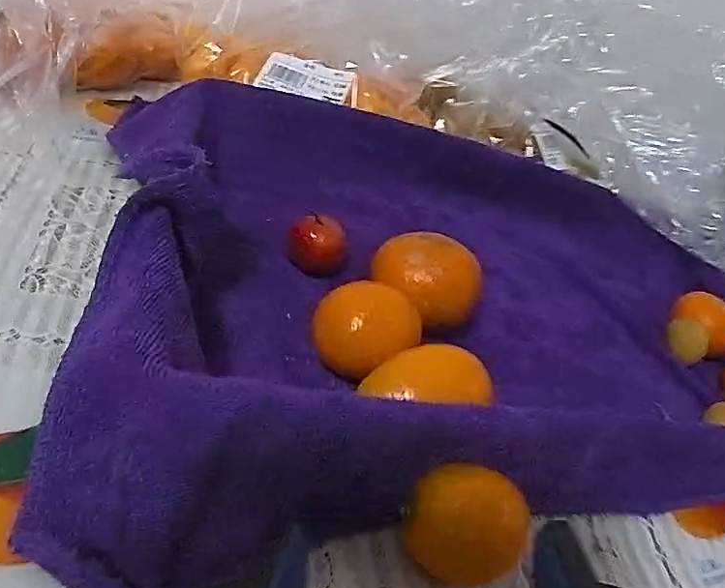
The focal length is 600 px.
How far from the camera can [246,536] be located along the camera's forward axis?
0.130 metres

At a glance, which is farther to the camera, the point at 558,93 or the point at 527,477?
the point at 558,93

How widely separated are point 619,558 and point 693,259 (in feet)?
0.798

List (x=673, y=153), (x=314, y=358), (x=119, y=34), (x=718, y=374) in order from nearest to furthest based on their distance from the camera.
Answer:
(x=314, y=358)
(x=718, y=374)
(x=119, y=34)
(x=673, y=153)

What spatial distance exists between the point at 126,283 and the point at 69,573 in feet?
0.252

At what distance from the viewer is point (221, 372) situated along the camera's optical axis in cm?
17.7

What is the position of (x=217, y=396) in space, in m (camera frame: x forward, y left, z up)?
(0.127, 0.032, -0.022)

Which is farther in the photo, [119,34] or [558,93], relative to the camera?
[558,93]

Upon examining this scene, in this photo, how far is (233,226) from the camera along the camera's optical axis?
0.793ft

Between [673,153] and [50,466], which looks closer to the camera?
[50,466]

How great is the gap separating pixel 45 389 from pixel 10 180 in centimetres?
12.6

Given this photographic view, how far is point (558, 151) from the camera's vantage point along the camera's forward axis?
14.97 inches

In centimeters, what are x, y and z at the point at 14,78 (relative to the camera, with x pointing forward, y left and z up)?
(24.1, 17.0, 11.0)

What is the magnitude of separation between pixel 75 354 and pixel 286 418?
0.057m

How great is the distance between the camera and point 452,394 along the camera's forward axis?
163 mm

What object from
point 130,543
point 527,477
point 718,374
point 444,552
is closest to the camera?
point 130,543

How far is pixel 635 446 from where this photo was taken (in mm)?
168

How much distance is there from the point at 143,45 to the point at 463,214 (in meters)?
0.233

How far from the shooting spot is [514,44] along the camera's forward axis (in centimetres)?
40.0

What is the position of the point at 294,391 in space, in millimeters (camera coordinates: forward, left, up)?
(136, 16, -22)

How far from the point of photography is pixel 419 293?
0.210 metres

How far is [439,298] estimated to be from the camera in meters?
0.212

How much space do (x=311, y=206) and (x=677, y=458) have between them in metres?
0.190
